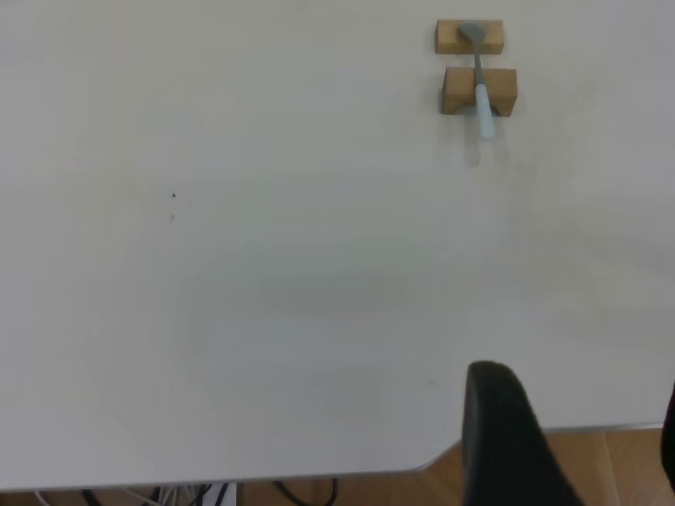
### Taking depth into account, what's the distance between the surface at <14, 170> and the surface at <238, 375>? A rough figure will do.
11 in

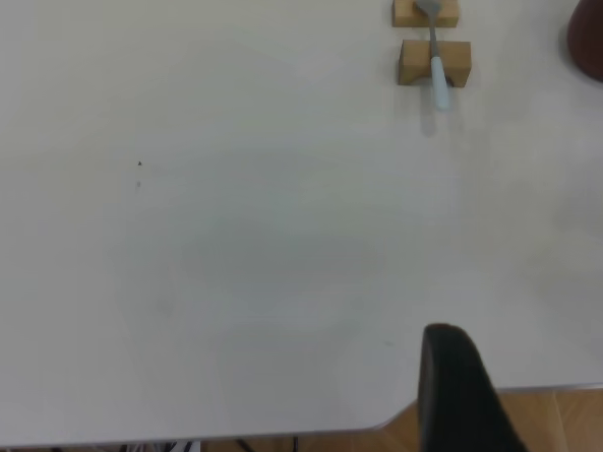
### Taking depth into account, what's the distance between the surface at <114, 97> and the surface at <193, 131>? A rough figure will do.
3 in

